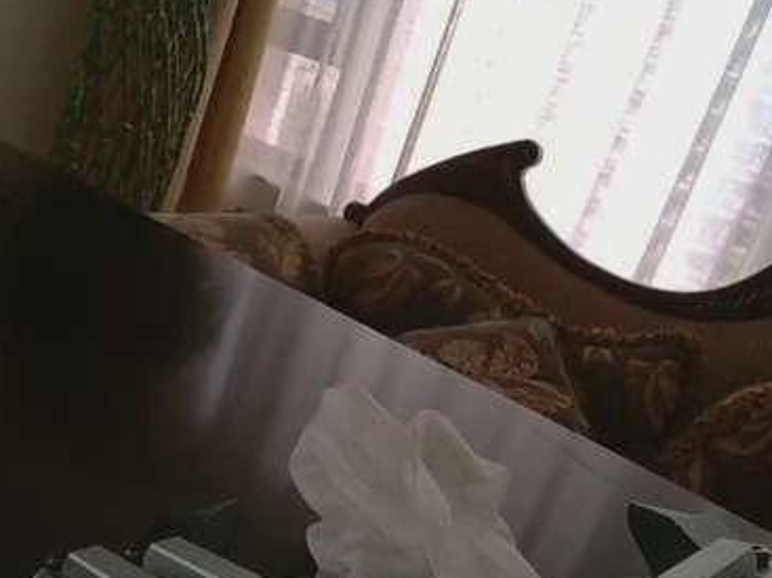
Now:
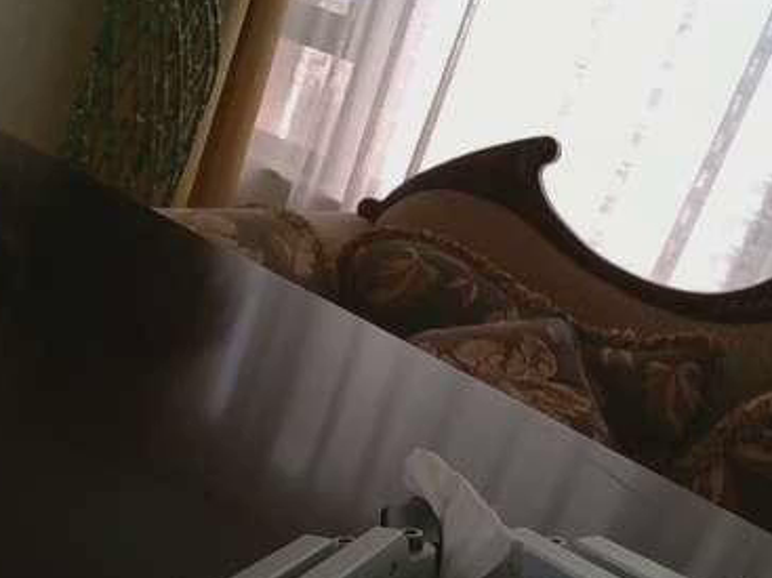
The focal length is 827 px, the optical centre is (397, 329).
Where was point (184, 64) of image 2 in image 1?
[171, 71]
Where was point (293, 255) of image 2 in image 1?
[280, 257]
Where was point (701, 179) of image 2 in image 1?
[682, 181]
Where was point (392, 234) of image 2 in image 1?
[376, 237]
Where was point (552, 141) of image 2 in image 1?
[534, 145]
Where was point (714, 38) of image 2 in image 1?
[692, 43]
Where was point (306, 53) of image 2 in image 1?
[292, 60]
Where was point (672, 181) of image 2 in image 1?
[653, 184]
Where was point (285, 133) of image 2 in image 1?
[273, 139]
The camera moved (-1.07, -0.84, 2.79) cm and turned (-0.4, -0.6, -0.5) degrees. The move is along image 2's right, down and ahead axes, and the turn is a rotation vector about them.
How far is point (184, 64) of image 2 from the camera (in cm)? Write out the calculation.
Same point in image 1: (171, 71)
Lens distortion: small
With the camera's turn undone = (171, 71) rotated by (0.4, 0.6, 0.5) degrees = (182, 63)
Parallax in x = 182 - 184 = -2 px, too small to triangulate
Depth ≈ 201.7 cm
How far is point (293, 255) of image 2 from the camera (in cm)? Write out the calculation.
Same point in image 1: (280, 257)
Lens distortion: small
With the camera's turn undone = (280, 257) rotated by (0.4, 0.6, 0.5) degrees = (289, 250)
Parallax in y = 250 - 255 = -5 px, too small to triangulate
Depth ≈ 145.4 cm
